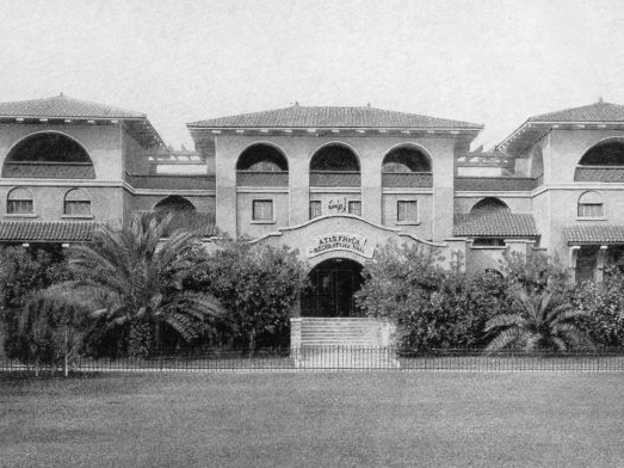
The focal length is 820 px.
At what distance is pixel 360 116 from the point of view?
1636 inches

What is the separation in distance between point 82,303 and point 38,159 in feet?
52.5

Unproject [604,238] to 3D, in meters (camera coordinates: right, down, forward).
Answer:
(13.68, 0.20, 38.09)

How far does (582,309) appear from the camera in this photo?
101ft

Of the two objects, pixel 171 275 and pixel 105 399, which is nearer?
pixel 105 399

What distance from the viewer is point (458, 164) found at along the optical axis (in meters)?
47.1

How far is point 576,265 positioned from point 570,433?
87.5ft

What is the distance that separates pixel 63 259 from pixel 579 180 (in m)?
24.6

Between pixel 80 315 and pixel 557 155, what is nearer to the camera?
pixel 80 315

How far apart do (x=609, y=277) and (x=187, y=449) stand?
23.8m

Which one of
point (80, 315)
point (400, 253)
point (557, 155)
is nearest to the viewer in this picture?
point (80, 315)

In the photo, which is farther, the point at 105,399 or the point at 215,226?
the point at 215,226

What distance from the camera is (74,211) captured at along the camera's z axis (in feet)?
128

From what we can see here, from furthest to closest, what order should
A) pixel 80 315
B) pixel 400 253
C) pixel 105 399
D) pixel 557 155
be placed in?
pixel 557 155 → pixel 400 253 → pixel 80 315 → pixel 105 399

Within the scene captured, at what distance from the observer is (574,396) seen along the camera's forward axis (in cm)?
2020

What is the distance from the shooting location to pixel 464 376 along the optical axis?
24803 millimetres

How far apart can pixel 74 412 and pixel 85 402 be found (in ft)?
4.78

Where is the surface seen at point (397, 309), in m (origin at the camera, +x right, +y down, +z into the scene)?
(3.23, 2.85, 30.79)

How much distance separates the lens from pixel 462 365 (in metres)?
27.9

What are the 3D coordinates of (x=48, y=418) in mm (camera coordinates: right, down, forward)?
(-5350, 3742, 16826)

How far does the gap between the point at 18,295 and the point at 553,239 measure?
2412 centimetres

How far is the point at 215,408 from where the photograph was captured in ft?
59.2

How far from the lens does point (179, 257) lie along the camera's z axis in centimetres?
3026
